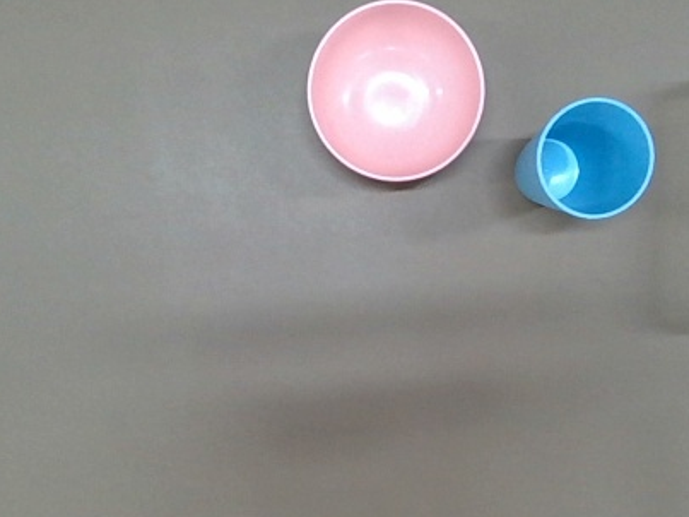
Would a 0.24 m slot accommodate the pink bowl widthwise? (Y/N)
Answer:
Y
